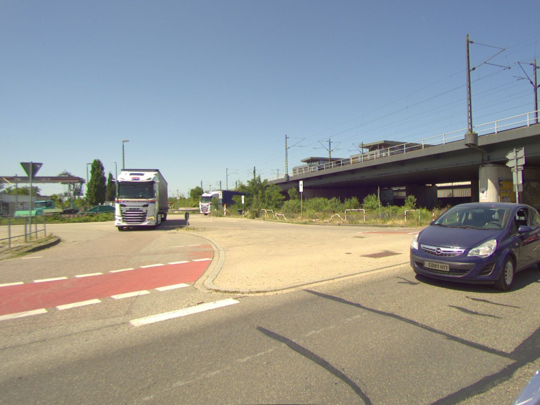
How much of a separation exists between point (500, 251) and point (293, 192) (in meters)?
61.4

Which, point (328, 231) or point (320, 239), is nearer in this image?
point (320, 239)

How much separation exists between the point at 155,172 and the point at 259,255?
17.2 m

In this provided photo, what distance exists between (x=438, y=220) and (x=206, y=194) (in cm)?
5211

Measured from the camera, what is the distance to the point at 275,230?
20.4 metres

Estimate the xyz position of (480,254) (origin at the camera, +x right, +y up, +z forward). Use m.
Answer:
(3.48, -0.83, 5.40)

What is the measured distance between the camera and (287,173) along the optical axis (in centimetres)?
6719

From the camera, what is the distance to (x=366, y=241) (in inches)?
539

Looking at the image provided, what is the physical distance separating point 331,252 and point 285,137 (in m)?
59.0

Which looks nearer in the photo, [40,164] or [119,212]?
[40,164]

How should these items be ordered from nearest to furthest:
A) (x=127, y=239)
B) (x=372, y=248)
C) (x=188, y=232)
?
1. (x=372, y=248)
2. (x=127, y=239)
3. (x=188, y=232)

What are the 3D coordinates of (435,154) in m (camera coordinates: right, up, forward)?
(16.76, 4.70, 33.20)

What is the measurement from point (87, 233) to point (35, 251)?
33.4 feet

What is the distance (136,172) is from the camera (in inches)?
945

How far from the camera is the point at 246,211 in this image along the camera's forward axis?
141ft

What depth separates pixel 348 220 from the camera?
25480mm

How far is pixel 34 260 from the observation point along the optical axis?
374 inches

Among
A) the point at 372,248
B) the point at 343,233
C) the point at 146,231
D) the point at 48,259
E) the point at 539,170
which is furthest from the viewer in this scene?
the point at 539,170

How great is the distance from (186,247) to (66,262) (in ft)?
12.4

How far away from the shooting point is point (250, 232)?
19.0 metres

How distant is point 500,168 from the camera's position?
2733 centimetres

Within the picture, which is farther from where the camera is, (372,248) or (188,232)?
(188,232)

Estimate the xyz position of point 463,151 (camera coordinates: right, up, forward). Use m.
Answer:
(18.27, 4.65, 30.80)
